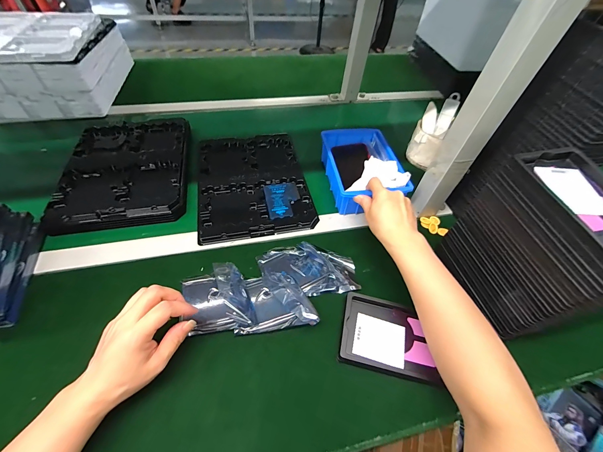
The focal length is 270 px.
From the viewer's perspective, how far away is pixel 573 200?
290 mm

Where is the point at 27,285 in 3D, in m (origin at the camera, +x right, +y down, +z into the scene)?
(-0.403, 0.087, 0.394)

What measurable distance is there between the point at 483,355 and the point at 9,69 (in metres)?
0.944

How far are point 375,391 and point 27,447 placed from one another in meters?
0.353

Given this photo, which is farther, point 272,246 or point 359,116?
point 359,116

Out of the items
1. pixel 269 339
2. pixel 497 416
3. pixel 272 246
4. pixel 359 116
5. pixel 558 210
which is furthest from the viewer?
pixel 359 116

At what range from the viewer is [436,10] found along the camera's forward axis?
34.18 inches

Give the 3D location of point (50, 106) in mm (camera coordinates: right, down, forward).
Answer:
(-595, -282, 634)

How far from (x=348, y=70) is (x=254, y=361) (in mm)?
752

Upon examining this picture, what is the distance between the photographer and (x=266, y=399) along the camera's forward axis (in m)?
0.320

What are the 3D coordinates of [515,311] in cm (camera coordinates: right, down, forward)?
(27.0, 10.7, 33.7)

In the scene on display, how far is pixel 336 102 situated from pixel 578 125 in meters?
0.575

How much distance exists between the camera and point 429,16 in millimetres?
899

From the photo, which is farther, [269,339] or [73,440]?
[269,339]

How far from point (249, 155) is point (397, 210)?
0.356 m

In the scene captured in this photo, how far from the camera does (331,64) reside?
0.955m

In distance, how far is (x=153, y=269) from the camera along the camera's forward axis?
42.7cm

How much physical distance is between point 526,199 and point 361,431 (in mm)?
325

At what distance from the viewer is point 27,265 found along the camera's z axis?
40.3cm

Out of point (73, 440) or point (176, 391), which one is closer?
point (73, 440)

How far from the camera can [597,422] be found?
0.533 m

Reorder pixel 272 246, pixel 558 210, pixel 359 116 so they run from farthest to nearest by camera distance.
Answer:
pixel 359 116 → pixel 272 246 → pixel 558 210

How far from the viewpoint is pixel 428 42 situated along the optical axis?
929mm
